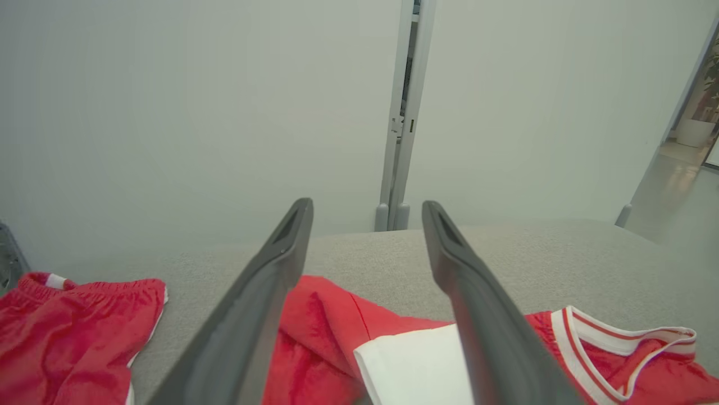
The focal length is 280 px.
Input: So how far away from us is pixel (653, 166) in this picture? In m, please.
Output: 1.006
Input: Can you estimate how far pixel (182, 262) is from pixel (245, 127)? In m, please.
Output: 0.400
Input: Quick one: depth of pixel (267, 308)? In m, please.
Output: 0.066
